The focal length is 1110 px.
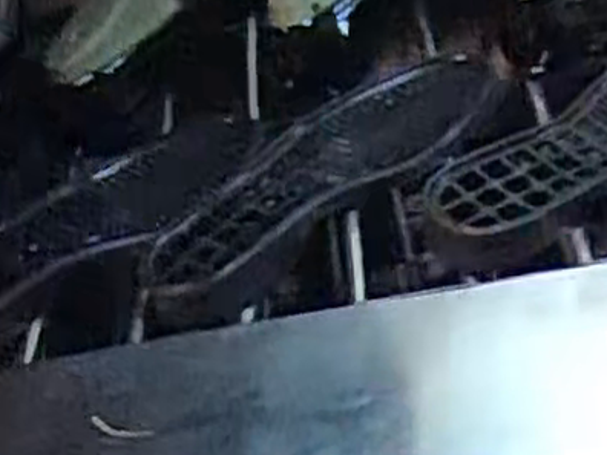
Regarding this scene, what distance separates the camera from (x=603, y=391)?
1.768 ft

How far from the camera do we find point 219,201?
709 mm

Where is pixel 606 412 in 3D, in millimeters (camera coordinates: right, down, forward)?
(150, 92, 540)

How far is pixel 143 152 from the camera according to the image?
2.455 feet

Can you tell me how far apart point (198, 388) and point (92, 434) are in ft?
0.191

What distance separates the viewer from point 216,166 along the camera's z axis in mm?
737

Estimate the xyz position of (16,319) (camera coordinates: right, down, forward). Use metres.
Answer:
(-0.173, 0.056, 0.678)

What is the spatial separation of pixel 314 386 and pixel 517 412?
10.1 centimetres

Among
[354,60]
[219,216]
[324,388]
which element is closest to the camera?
[324,388]

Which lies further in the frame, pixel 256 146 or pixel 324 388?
pixel 256 146

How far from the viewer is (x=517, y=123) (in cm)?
69.7

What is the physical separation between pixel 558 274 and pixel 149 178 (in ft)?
0.965

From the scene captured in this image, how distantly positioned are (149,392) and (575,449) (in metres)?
0.214

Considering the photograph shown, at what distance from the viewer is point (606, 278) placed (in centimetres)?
56.7

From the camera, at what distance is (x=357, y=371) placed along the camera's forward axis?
536 mm

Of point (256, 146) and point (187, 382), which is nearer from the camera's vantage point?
point (187, 382)

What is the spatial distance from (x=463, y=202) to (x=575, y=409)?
154 millimetres

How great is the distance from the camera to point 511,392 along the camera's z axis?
541 mm

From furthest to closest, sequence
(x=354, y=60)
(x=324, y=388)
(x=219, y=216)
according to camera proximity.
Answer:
(x=354, y=60), (x=219, y=216), (x=324, y=388)

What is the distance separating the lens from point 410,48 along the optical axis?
2.807 feet

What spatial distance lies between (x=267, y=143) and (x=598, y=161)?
211 millimetres

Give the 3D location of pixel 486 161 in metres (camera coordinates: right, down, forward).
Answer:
(0.110, -0.039, 0.668)
